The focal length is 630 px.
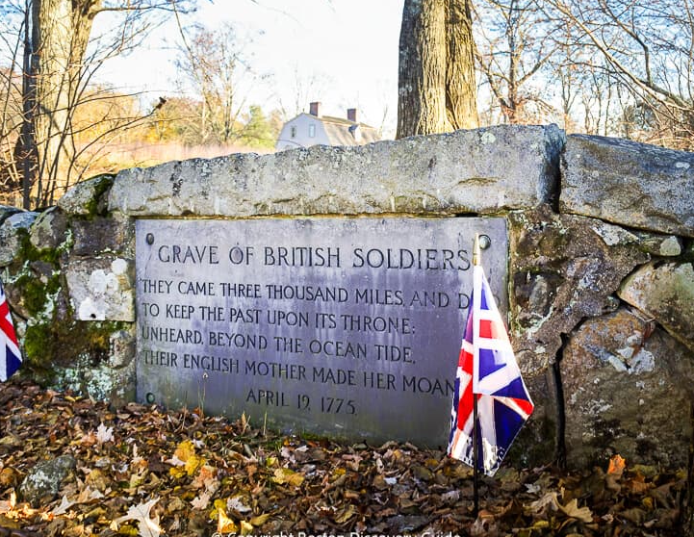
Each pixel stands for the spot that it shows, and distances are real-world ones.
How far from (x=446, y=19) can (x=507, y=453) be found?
5247 mm

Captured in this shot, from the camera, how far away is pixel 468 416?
8.18 ft

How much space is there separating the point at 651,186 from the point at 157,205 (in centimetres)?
269

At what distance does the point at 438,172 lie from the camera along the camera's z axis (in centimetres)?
303

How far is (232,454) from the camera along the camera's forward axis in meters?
3.17

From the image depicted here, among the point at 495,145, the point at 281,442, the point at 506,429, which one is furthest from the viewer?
the point at 281,442

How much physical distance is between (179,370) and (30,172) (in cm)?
339

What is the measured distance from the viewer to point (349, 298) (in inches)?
130

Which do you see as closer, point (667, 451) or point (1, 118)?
point (667, 451)

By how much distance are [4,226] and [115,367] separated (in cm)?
131

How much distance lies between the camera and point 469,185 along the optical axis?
297 centimetres

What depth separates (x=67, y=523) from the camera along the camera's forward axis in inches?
104

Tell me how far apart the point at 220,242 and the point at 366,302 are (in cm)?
100

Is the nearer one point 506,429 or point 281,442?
point 506,429

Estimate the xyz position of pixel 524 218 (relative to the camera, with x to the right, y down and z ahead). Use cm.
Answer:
(81, -23, 287)

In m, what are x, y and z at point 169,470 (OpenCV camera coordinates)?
(-0.86, 0.98, 3.03)

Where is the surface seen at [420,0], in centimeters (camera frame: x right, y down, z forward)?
(75, -276, 645)

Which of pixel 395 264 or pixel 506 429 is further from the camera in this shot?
pixel 395 264

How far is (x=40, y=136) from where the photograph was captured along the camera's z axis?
615cm

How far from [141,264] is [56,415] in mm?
1031

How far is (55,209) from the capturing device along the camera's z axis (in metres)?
4.16

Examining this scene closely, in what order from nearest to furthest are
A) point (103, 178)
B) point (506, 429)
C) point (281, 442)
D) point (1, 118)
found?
point (506, 429) → point (281, 442) → point (103, 178) → point (1, 118)

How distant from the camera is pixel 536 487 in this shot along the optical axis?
262 centimetres
